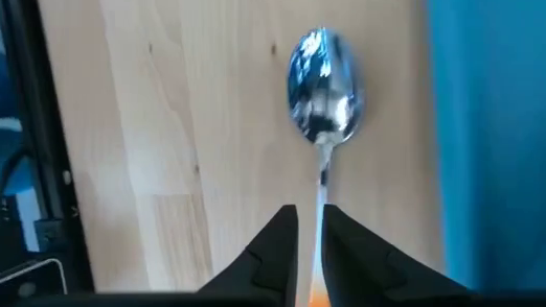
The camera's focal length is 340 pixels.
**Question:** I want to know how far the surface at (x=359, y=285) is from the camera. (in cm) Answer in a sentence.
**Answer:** That's 7.2 centimetres.

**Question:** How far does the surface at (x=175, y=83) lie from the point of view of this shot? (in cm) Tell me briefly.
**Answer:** Estimated at 18.3 centimetres.

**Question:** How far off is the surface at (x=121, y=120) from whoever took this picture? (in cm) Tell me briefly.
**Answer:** 19.8 centimetres or so.

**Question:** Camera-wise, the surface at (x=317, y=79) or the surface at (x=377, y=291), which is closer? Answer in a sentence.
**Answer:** Pretty sure it's the surface at (x=377, y=291).

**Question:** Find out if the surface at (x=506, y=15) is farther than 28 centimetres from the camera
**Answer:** No

